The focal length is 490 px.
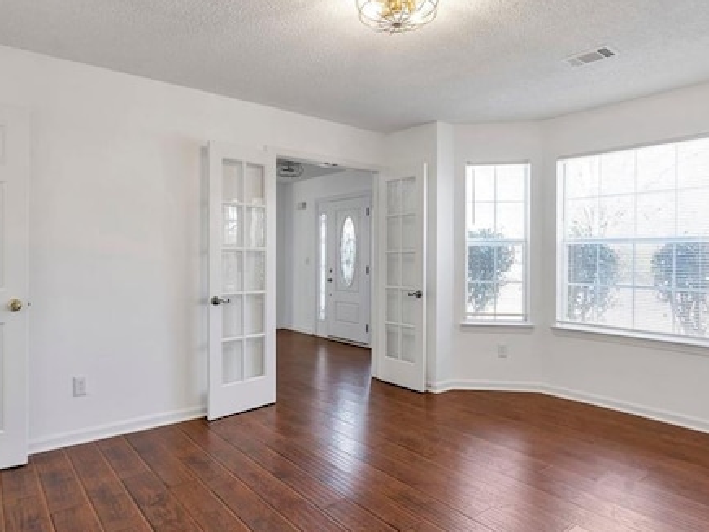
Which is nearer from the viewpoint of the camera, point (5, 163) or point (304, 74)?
point (5, 163)

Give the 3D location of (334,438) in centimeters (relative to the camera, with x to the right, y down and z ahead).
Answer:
(-14, 119, 346)

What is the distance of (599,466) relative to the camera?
119 inches

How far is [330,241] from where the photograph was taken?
25.4ft

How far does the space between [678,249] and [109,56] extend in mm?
4308

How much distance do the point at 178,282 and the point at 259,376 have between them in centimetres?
104

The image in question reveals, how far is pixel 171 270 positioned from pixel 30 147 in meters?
1.19

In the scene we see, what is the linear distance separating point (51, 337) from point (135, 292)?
58 cm

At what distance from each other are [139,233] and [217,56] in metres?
1.36

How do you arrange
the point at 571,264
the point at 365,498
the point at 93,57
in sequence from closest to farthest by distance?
the point at 365,498
the point at 93,57
the point at 571,264

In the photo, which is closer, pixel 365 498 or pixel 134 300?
pixel 365 498

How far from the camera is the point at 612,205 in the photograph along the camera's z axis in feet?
13.7

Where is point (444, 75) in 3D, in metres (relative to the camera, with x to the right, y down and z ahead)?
(0.64, -1.34, 3.42)

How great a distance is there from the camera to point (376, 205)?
5142mm

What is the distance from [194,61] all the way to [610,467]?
3659 mm

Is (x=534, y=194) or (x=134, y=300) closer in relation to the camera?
(x=134, y=300)

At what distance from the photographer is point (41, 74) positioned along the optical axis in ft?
10.3

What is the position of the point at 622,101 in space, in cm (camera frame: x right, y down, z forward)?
(219, -135, 398)

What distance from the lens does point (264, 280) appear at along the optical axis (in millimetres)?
4166

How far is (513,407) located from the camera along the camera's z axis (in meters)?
4.16

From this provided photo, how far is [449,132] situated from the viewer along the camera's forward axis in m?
4.71

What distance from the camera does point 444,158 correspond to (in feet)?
15.4

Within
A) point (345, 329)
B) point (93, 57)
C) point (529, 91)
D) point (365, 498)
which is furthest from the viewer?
point (345, 329)
